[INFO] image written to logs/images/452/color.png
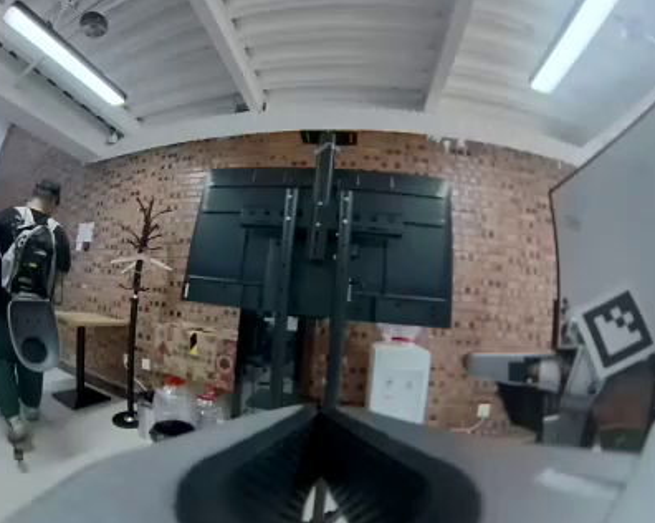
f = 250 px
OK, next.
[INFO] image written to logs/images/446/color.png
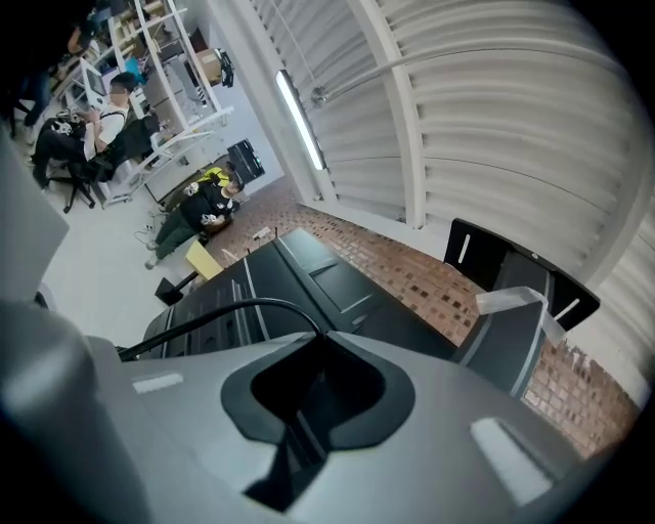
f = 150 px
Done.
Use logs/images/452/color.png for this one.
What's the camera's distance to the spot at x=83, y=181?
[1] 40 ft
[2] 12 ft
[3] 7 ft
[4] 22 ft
[3]
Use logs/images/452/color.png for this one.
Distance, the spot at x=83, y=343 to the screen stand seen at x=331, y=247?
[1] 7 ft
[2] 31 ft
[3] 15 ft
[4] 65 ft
[1]
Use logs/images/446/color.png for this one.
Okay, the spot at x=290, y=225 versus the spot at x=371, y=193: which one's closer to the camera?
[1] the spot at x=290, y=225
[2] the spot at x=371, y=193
[2]
